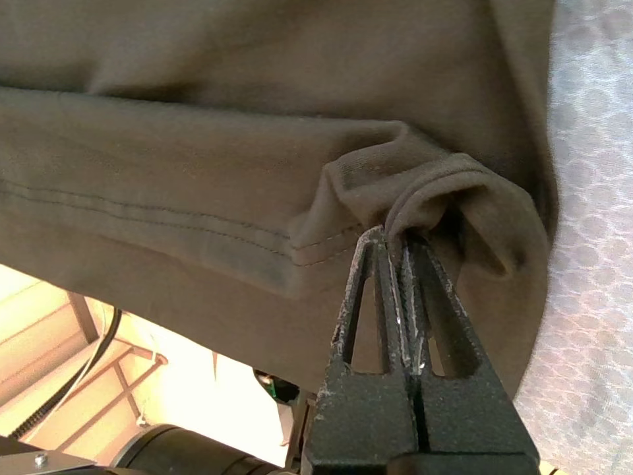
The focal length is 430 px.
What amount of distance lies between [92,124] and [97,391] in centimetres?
168.8

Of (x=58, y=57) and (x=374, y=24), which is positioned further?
(x=58, y=57)

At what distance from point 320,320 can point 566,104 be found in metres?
0.123

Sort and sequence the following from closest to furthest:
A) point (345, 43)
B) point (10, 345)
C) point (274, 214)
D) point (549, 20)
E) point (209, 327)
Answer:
1. point (549, 20)
2. point (345, 43)
3. point (274, 214)
4. point (209, 327)
5. point (10, 345)

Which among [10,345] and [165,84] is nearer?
[165,84]

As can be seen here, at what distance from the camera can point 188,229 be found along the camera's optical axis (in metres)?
0.185

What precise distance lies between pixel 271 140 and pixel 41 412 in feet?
4.841

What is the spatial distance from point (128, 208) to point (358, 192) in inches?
4.74

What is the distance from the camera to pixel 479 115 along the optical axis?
11.7cm

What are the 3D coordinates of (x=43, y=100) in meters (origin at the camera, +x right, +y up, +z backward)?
(-0.114, 0.058, -0.190)

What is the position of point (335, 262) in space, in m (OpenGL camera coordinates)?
(0.007, -0.009, -0.151)

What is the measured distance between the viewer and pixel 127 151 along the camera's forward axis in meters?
0.178

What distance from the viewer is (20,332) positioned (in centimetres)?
145.4

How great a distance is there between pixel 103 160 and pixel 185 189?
44 millimetres

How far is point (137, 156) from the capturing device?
7.01 inches

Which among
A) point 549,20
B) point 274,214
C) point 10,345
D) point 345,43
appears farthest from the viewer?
point 10,345

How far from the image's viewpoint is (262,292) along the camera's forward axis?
193 mm

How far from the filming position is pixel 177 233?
0.616 feet

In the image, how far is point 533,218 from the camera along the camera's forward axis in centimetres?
10.9

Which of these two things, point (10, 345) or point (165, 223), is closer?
point (165, 223)

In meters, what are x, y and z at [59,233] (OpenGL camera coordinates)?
(-0.147, 0.002, -0.260)

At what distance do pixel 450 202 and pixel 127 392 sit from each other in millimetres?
1843

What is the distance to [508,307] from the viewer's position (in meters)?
0.126
